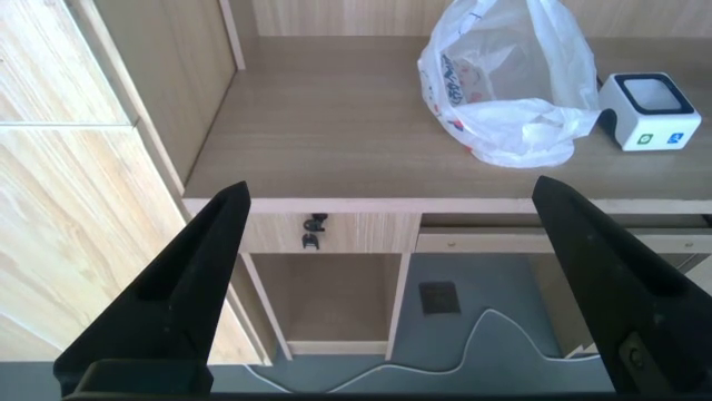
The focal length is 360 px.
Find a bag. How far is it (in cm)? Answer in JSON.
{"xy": [507, 67], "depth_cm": 63.7}
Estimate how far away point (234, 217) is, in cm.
11.6
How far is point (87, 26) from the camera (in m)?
0.321
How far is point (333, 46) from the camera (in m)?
0.726
